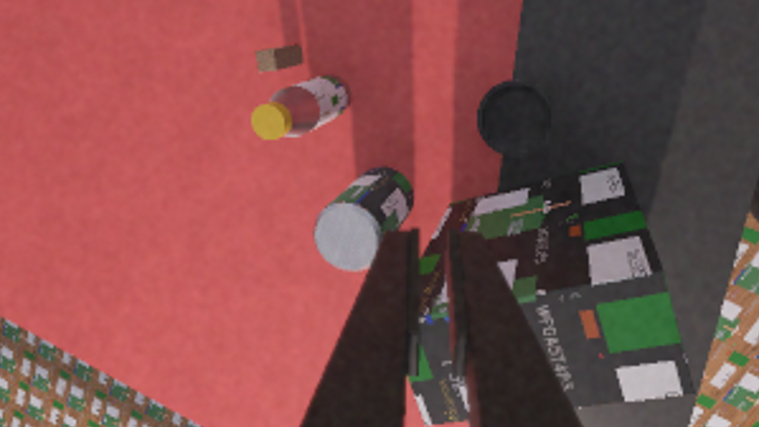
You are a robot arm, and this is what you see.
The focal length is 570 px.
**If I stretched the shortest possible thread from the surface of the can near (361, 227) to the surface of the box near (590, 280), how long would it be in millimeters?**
38

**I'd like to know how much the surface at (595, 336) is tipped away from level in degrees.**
0

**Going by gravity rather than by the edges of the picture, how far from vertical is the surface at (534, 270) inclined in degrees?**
0

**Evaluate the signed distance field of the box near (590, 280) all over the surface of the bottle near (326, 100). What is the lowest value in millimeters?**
146

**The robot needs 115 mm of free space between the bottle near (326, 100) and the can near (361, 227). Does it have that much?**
no

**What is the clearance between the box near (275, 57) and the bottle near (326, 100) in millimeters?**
21

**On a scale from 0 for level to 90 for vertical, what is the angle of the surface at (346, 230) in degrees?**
0

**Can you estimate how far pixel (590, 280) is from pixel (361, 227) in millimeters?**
216

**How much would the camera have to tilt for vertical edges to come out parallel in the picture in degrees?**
63

